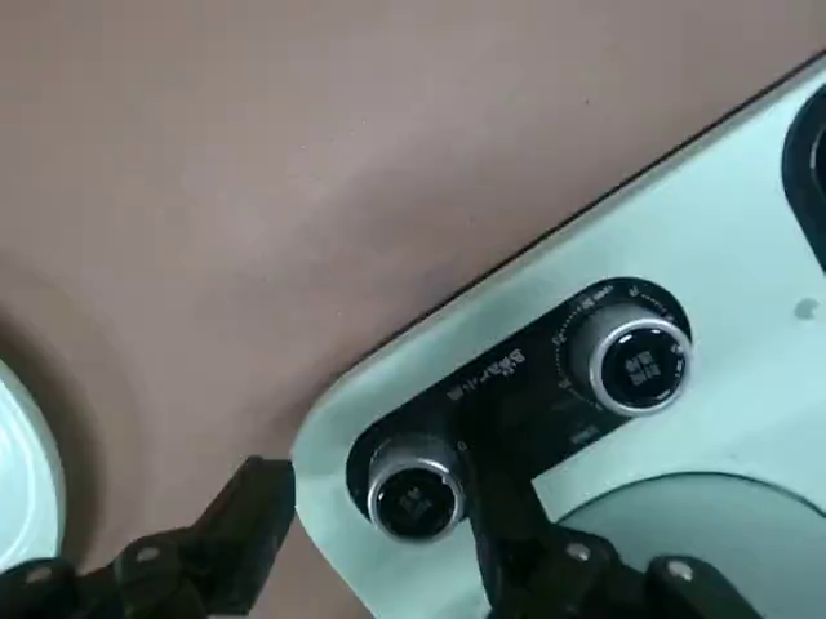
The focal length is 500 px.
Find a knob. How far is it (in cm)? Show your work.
Pixel: (629, 353)
Opposite edges: (574, 332), (681, 386)
Span in pixels = √((681 − 574)² + (386 − 332)²) = 120 px
Actual span ≈ 3.6 cm
Depth = focal length × actual span ÷ span in pixels = 500 × 3.6 ÷ 120 = 15.0 cm
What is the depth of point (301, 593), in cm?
25.8
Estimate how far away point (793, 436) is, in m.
0.178
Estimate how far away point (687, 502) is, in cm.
16.8
